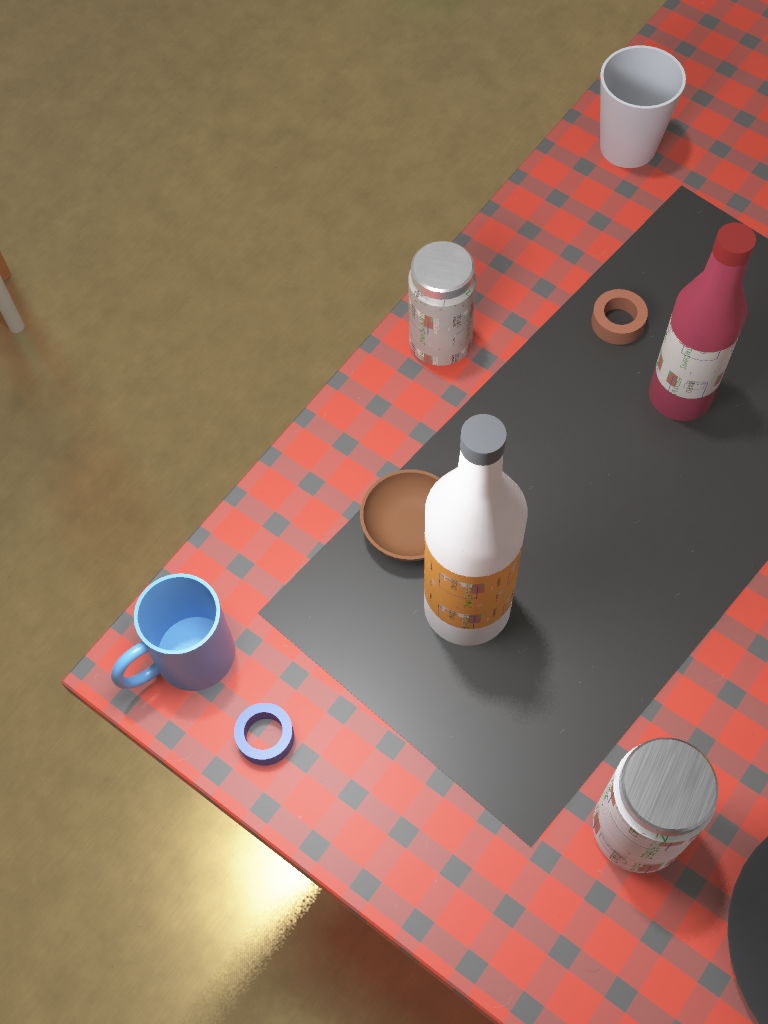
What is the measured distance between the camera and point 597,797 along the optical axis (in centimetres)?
101.9

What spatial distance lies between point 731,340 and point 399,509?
323 millimetres

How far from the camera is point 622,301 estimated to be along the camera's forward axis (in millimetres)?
1217

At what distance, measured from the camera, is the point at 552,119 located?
99.46 inches

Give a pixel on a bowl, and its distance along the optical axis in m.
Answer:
[397, 513], 1.132 m

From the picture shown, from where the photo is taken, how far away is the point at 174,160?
250.3cm

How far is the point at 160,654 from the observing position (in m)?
0.992

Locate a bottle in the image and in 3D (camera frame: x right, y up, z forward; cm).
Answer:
(473,539), at (6.4, -2.0, 90.1)

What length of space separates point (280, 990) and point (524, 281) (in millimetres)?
1117

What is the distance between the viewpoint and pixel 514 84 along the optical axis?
8.433ft

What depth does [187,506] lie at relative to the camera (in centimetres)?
215.9

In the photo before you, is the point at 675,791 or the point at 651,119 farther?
the point at 651,119

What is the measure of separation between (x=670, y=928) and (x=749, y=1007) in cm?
7.9

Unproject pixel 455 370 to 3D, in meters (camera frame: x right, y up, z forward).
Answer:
(0.069, 0.136, 1.203)

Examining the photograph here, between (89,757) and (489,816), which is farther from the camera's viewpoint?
(89,757)

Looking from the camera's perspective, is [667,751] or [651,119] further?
[651,119]

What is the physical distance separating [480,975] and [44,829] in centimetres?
113.6

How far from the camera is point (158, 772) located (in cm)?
195.5

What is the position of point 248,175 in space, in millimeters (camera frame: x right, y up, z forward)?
(-268, 667, 2481)
